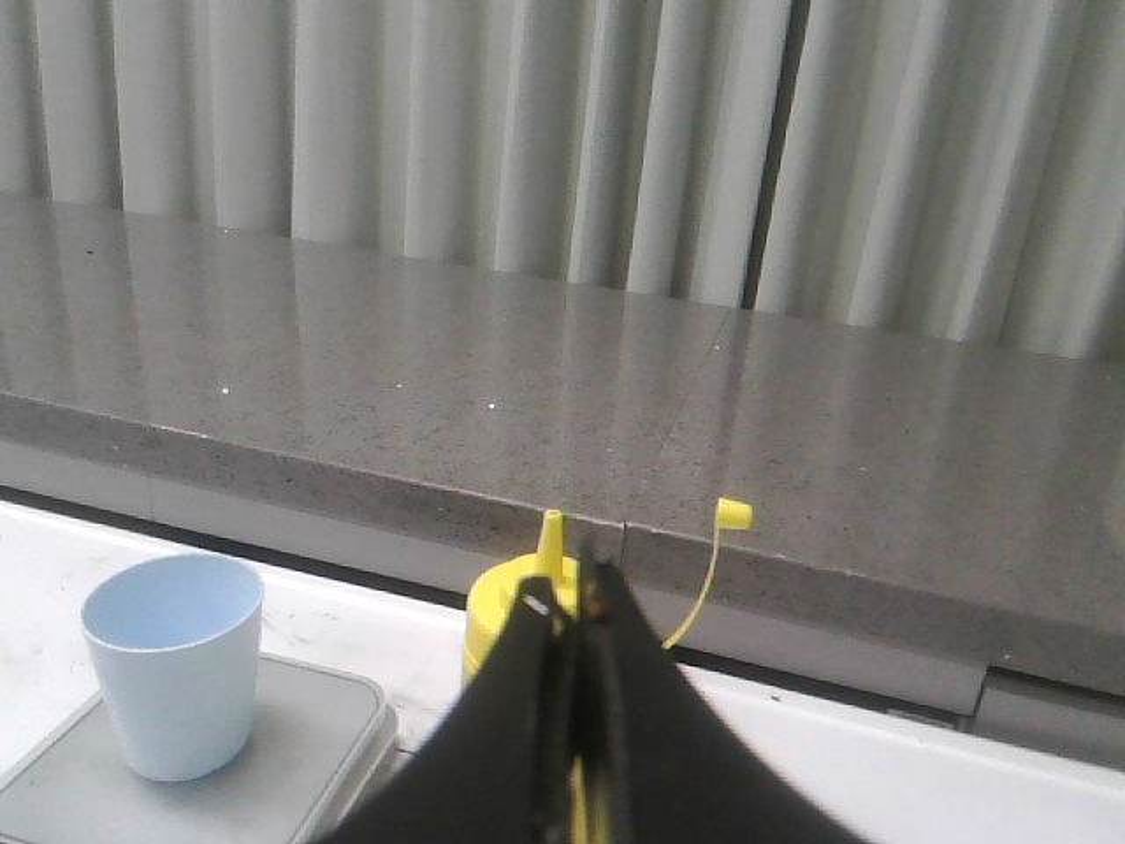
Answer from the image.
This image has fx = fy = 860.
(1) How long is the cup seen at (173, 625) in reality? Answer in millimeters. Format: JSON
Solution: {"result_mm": 99}
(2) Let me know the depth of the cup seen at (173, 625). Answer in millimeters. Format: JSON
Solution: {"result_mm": 412}
